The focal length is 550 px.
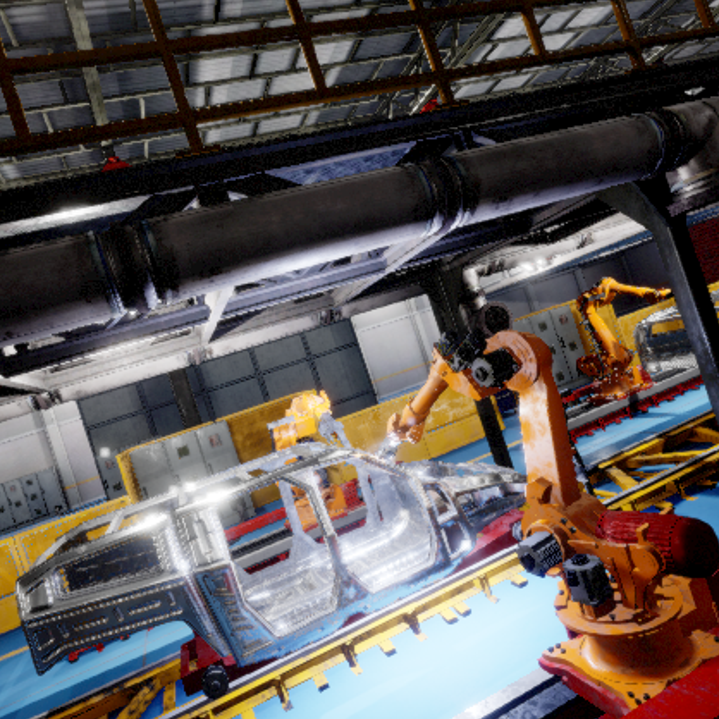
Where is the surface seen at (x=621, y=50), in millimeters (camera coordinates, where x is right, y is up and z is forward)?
(2288, 2717, 4945)

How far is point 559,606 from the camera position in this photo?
3.38 meters

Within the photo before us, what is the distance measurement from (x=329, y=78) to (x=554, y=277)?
2659 cm

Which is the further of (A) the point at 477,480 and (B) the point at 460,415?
(B) the point at 460,415

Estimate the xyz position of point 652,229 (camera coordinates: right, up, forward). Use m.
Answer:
(2.59, 1.16, 5.03)

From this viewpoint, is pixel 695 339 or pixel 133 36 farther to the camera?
pixel 133 36

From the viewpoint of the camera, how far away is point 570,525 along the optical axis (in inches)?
133

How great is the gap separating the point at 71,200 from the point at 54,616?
3027mm

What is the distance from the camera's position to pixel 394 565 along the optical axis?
5752mm

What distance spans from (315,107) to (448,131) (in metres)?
11.4

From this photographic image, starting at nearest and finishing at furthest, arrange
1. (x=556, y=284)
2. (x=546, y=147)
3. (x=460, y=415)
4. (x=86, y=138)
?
1. (x=86, y=138)
2. (x=546, y=147)
3. (x=460, y=415)
4. (x=556, y=284)

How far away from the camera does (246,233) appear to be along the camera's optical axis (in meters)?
3.09

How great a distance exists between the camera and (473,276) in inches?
356

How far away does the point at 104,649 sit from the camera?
705 centimetres

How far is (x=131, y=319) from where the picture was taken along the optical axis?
5.26m

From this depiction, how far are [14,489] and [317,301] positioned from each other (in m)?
23.3

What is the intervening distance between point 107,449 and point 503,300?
25.0 metres

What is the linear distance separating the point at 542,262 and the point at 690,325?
2321 cm

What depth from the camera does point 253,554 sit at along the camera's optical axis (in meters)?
7.81

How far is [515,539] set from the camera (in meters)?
5.80

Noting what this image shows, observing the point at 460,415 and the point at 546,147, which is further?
the point at 460,415

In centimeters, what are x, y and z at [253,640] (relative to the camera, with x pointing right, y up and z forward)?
(-87, -228, 445)

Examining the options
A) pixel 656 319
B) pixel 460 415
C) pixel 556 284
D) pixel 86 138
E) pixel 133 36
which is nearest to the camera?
pixel 86 138
